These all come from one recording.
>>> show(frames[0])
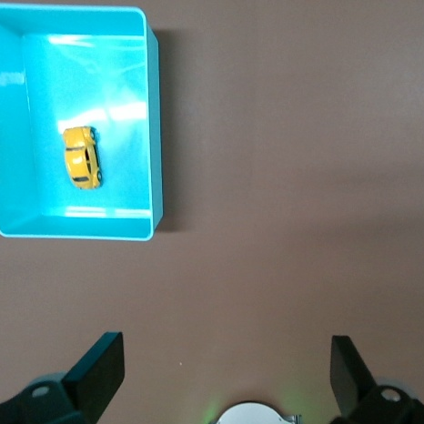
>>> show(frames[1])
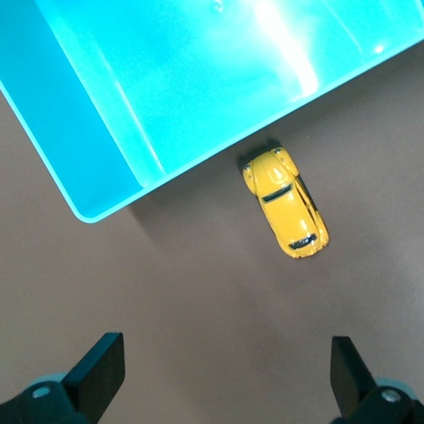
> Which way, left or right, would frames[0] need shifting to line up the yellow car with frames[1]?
right
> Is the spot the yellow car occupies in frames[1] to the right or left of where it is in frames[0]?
right
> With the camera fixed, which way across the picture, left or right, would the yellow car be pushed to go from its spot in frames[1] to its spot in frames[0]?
left
